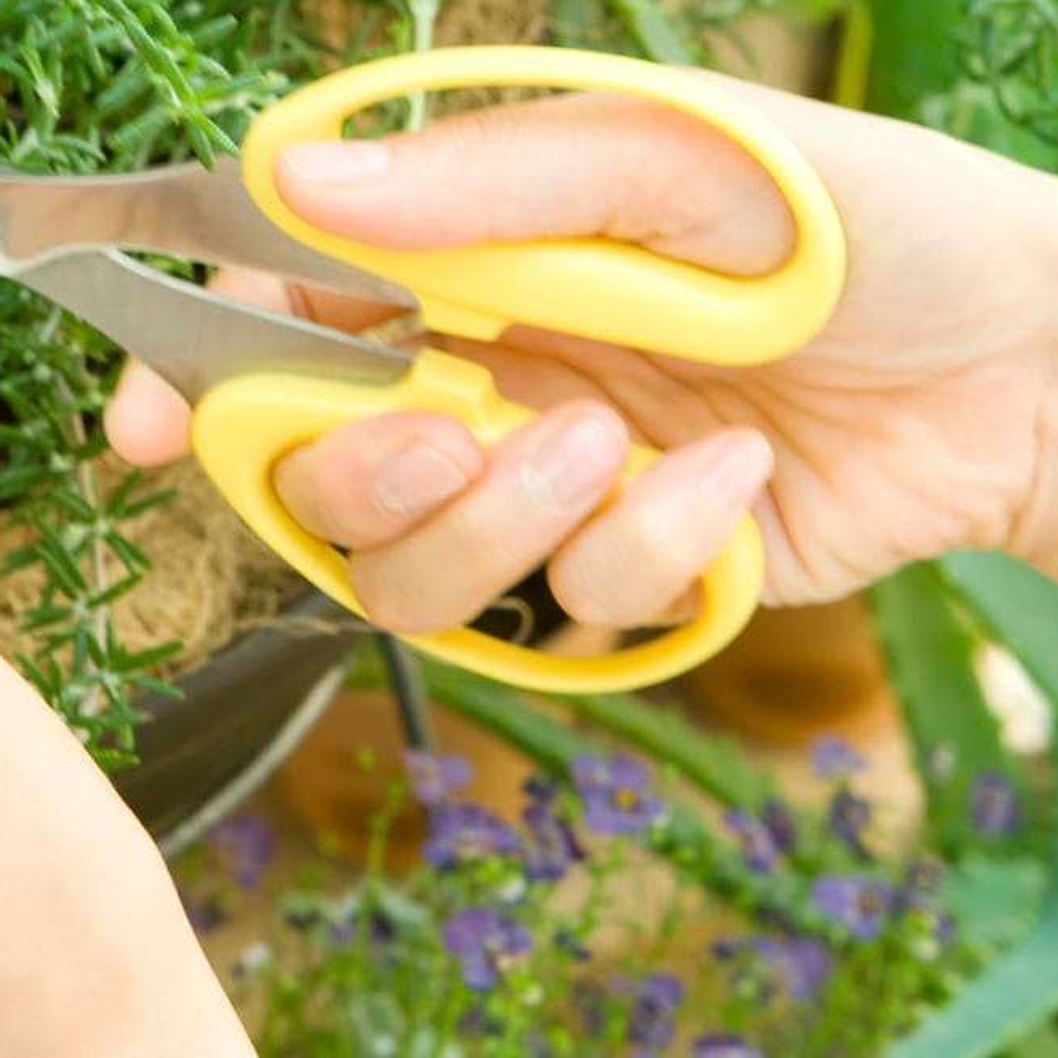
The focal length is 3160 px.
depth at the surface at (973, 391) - 46.1 cm
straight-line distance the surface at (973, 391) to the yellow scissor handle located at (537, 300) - 8.8 cm
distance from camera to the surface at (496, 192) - 40.7 cm
